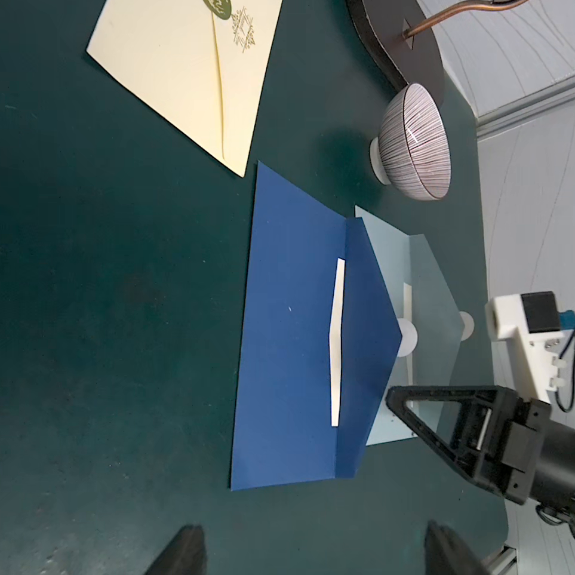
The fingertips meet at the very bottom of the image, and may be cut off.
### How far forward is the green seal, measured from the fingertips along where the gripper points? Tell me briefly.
29.4 cm.

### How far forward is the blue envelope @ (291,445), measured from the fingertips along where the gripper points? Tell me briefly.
16.5 cm.

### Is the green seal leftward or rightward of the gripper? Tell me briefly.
Should be left.

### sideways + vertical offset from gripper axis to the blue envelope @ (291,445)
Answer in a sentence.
Move 2.0 cm to the left and 12.2 cm down.

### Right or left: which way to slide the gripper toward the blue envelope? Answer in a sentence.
For the blue envelope, it's left.

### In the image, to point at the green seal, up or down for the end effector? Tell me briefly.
Up, as the camera sees it.

